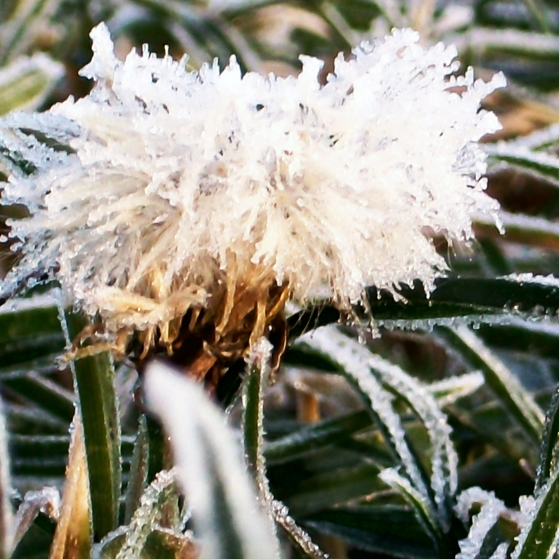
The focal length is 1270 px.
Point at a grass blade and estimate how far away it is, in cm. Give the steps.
Location: (374, 402)
Endpoints: (326, 328), (443, 529)
Apparent size = sqrt((443 - 326)^2 + (529 - 328)^2) = 233 px
Real size: about 1.4 cm
Depth = focal length * real size / apparent size = 1270 * 1.4 / 233 = 7.6 cm
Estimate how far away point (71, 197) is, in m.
0.061
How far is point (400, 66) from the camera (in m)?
0.064
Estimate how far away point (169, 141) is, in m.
0.062
